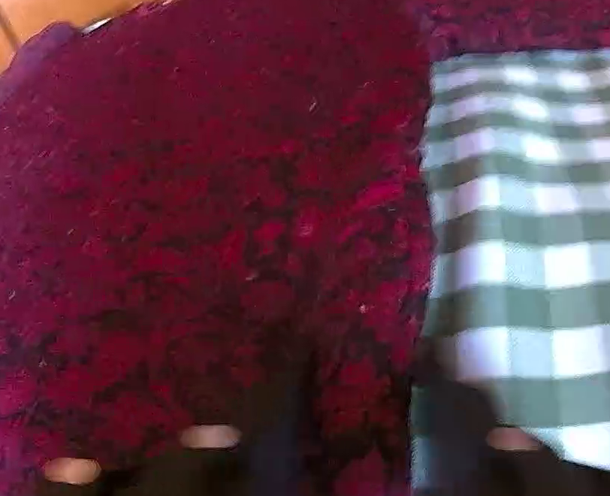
Weighing the surface at (536, 481) against the surface at (409, 173) for camera distance, the nearer is the surface at (536, 481).
The surface at (89, 494) is at a depth of seven centimetres.
In this image, the depth of the surface at (92, 470) is roughly eight centimetres.
In the real scene, the surface at (89, 494) and the surface at (529, 273) are separated by thirteen centimetres, point to point.
Depth comparison of the surface at (529, 273) and the surface at (315, 495): the farther is the surface at (529, 273).
The distance of the surface at (536, 481) from the surface at (315, 495) is about five centimetres.
